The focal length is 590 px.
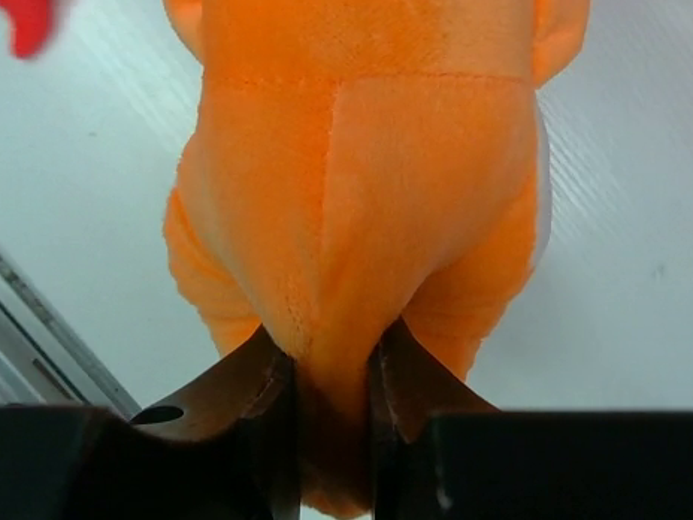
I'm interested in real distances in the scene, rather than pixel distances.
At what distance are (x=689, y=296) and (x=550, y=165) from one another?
87mm

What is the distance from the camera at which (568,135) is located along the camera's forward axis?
0.831 feet

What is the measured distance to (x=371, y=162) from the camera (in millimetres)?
100

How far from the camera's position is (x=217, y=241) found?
0.109m

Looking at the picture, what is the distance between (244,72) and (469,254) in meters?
0.057

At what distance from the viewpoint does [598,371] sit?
0.276m

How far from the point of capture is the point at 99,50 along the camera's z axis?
0.272m

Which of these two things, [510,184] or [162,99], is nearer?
[510,184]

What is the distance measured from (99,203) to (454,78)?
0.757ft

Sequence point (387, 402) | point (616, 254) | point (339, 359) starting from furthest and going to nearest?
point (616, 254) → point (339, 359) → point (387, 402)

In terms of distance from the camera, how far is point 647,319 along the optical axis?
267 millimetres

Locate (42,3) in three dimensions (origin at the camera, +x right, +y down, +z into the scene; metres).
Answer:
(-0.138, -0.116, 0.262)

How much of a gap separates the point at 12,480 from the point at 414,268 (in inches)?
3.12

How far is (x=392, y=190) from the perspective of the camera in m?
0.101

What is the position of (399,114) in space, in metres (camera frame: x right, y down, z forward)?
(0.009, -0.026, 0.102)

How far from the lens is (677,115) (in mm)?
246

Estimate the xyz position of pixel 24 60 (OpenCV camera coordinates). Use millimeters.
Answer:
(-154, -95, 278)

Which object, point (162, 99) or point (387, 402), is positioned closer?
point (387, 402)

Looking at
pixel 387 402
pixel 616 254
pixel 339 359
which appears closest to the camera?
pixel 387 402

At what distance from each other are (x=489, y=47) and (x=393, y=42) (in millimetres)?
21

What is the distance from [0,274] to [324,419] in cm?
27.1

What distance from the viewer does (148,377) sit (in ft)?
1.009

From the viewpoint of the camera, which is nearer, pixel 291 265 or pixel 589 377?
pixel 291 265
